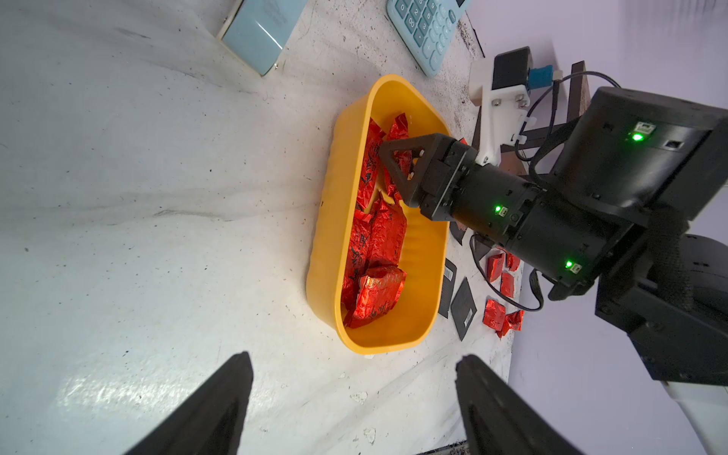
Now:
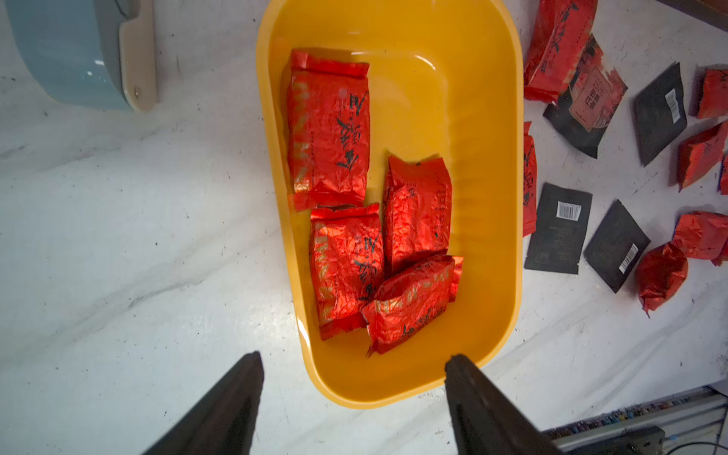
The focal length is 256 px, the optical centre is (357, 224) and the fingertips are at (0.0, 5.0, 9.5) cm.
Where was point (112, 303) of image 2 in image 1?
[141, 203]
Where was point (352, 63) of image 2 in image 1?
[380, 130]
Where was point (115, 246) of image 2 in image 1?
[175, 155]
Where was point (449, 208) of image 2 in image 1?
[402, 239]
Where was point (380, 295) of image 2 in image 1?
[368, 274]
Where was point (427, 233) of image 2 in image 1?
[391, 248]
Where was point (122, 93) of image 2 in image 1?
[273, 63]
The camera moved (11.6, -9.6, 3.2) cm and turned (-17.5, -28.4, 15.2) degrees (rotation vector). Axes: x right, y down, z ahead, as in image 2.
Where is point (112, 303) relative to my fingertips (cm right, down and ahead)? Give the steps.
Match in image 1: (141, 203)
Lens distortion: small
Without the rotation = (141, 203) rotated by (17.5, 28.4, -15.2) degrees = (291, 167)
Parallax in x = 291 - 112 = 179 px
Pixels from centre = 291 - 357 = -66 px
Depth = (focal length * move right - pixels from centre * move ahead) / parallax = (256 * 11.6 - (-66) * 3.2) / 179 = (2969.6 - (-211.2)) / 179 = 3180.8 / 179 = 17.8 cm
Right of the camera ~ -17.1 cm
Down from the camera ~ 5.2 cm
Offset = (right, down, depth) - fingertips = (-17.1, 5.2, 17.8) - (0.0, 5.0, 9.5) = (-17.1, 0.2, 8.3) cm
If I closed now, would that point be between the fingertips? no
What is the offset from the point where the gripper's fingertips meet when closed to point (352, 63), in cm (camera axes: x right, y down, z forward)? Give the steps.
Match in image 1: (380, 130)
Lens distortion: small
Without the rotation = (380, 130) rotated by (17.5, 28.4, -15.2) degrees = (495, -29)
Parallax in x = 495 - 352 = 143 px
Pixels from centre = 495 - 357 = 138 px
Depth = (focal length * move right - pixels from centre * move ahead) / parallax = (256 * 11.6 - 138 * 3.2) / 143 = (2969.6 - 441.6) / 143 = 2528 / 143 = 17.7 cm
Right of the camera ~ -0.3 cm
Down from the camera ~ -10.4 cm
Offset = (right, down, depth) - fingertips = (-0.3, -10.4, 17.7) - (0.0, 5.0, 9.5) = (-0.3, -15.4, 8.2) cm
If I closed now, would that point be between the fingertips? no
